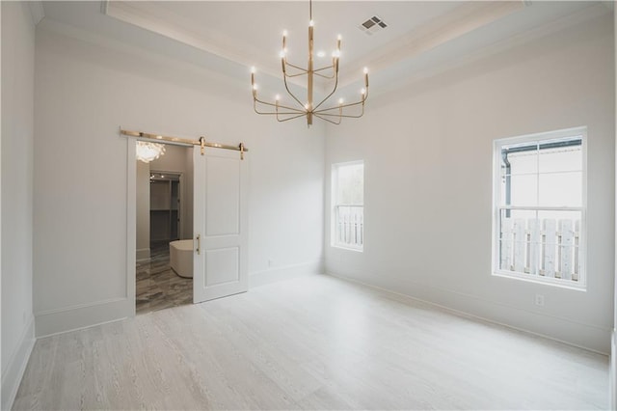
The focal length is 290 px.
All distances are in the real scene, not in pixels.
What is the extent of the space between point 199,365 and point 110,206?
214 centimetres

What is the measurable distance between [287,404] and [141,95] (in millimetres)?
3756

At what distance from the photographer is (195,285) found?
402 cm

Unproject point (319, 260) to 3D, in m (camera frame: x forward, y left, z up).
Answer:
(5.67, -0.22, -1.10)

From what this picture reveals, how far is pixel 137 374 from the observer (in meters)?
2.35

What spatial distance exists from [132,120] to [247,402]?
3.35 meters

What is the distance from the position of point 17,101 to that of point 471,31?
4374 millimetres

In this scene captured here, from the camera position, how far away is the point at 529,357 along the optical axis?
2629mm

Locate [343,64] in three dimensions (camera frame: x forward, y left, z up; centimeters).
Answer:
(434, -53, 214)

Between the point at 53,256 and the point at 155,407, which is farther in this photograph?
the point at 53,256

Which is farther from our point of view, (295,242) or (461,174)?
(295,242)

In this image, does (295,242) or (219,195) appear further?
(295,242)

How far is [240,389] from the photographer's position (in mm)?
2176

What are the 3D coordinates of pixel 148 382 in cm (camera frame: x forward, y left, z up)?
(226, 126, -140)

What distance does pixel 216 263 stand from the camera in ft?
13.9

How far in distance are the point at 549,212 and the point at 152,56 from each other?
201 inches

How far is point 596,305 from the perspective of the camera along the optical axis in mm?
2756

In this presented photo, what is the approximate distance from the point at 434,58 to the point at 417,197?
6.09 ft

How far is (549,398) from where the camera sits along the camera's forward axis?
2.07m

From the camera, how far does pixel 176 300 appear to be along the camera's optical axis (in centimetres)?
412

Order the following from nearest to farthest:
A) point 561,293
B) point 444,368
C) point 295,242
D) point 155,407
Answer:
point 155,407
point 444,368
point 561,293
point 295,242

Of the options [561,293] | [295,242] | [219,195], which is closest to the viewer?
[561,293]

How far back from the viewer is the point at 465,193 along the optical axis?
3711 mm
